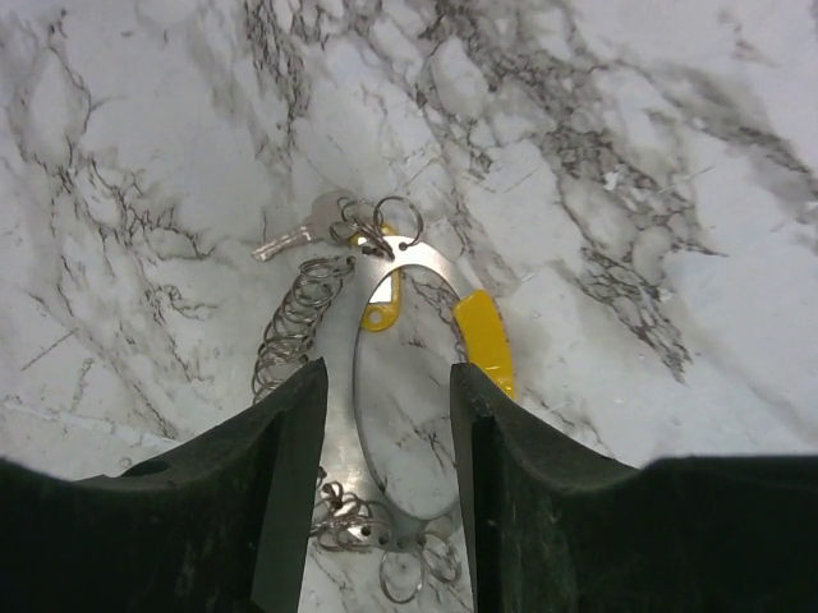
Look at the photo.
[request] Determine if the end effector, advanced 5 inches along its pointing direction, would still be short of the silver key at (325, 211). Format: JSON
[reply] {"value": false}
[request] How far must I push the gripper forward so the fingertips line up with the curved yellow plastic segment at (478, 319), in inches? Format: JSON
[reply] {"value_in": 2}
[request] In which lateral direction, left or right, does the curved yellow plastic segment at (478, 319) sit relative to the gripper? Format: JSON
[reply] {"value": "right"}
